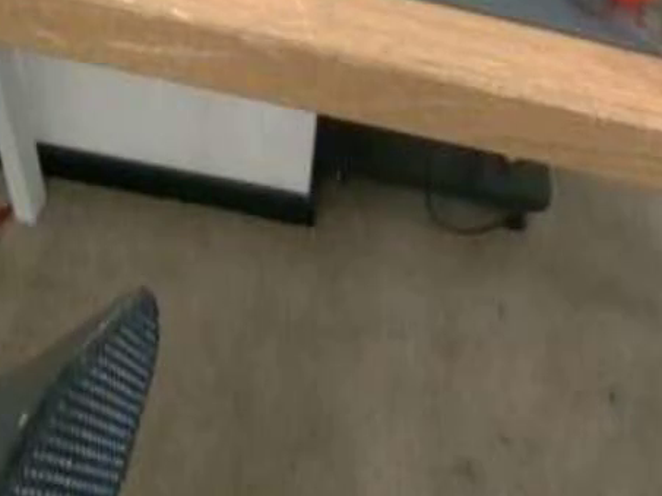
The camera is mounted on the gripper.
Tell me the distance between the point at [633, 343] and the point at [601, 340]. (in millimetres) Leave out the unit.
57

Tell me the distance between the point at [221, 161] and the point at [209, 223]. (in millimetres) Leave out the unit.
78

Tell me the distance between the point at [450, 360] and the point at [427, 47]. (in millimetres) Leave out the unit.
870

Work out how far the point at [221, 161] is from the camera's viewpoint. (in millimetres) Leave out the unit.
1144

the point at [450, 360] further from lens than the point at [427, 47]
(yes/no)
yes

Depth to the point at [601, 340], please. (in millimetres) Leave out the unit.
1132

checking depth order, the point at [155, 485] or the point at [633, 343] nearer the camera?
point at [155, 485]

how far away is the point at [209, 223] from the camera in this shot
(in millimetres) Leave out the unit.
1166

